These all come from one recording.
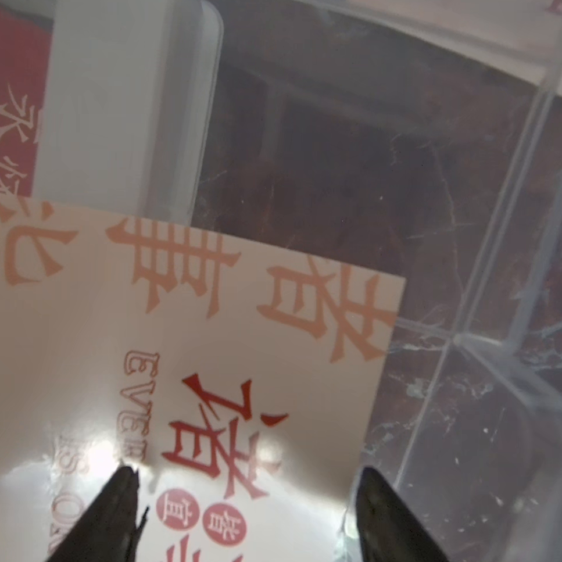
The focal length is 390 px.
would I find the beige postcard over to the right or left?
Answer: Left
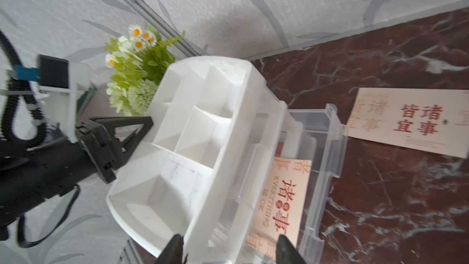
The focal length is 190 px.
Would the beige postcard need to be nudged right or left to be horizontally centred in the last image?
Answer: Left
